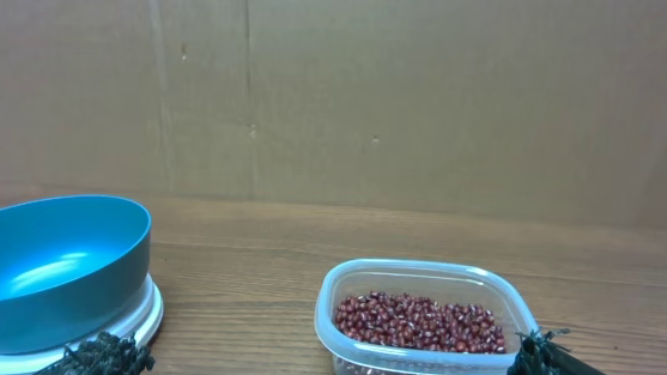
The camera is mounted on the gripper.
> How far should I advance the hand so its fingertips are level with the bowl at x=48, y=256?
That'd be 9.8 inches.
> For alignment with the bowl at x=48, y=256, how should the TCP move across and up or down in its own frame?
Shift 10.8 inches to the left and 4.8 inches down.
